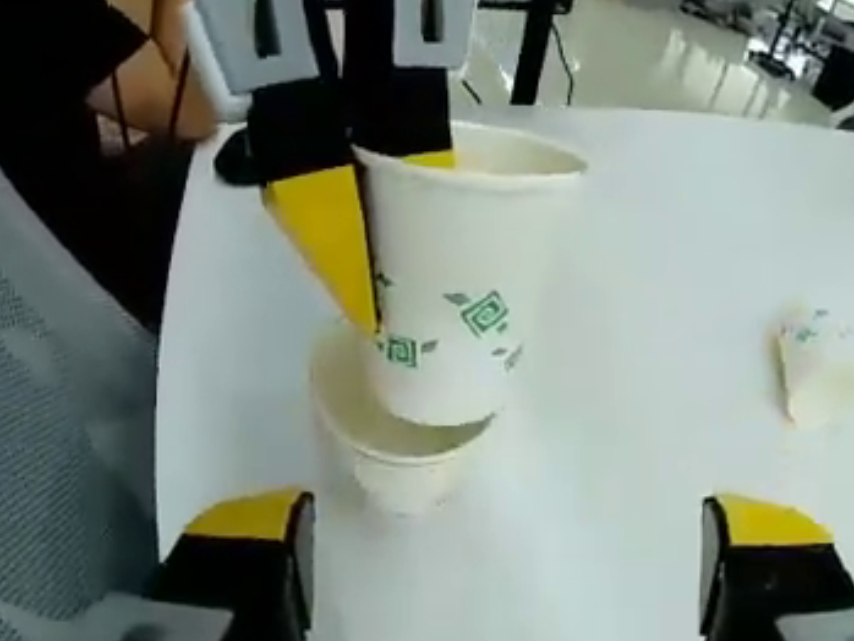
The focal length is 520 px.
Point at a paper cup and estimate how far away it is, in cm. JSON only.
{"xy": [466, 236], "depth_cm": 12.5}
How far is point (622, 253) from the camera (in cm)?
43.4
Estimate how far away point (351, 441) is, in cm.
16.8
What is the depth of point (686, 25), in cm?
417.2
